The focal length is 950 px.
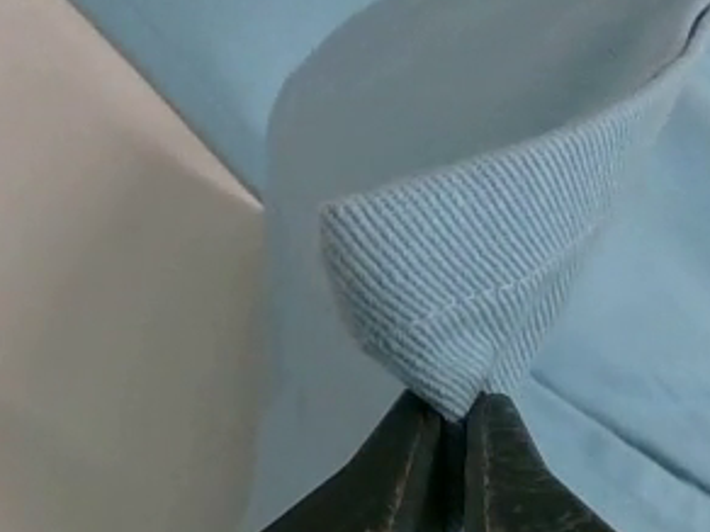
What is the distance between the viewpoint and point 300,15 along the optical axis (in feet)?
1.43

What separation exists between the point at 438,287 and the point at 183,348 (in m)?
0.28

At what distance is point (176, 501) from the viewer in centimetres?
38.7

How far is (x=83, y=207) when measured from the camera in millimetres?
397

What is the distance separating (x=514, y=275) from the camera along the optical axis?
141 millimetres

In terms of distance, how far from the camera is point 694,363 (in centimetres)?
46.2

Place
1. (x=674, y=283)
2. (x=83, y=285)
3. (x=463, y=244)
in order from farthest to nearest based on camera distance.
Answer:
(x=674, y=283)
(x=83, y=285)
(x=463, y=244)

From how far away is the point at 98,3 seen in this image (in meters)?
0.41

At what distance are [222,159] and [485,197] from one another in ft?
0.95

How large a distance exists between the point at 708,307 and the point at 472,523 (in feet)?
1.37

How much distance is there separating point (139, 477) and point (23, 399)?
52 millimetres

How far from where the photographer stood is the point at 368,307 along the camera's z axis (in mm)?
130

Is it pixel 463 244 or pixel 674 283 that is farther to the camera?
pixel 674 283

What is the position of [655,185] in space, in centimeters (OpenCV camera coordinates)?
(15.3, -4.1, 47.1)

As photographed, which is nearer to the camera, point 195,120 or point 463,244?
point 463,244

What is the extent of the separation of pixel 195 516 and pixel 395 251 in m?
0.29

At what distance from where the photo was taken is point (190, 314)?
0.40 meters

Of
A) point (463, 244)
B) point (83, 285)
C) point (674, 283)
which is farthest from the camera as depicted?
point (674, 283)

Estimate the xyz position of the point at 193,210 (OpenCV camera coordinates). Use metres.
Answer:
(-0.065, -0.023, 0.410)

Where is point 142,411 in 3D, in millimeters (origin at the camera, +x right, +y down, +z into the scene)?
(-83, 58, 390)

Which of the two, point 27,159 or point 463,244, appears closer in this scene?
point 463,244

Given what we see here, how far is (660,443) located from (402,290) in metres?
0.36

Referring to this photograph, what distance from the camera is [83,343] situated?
38.8 cm
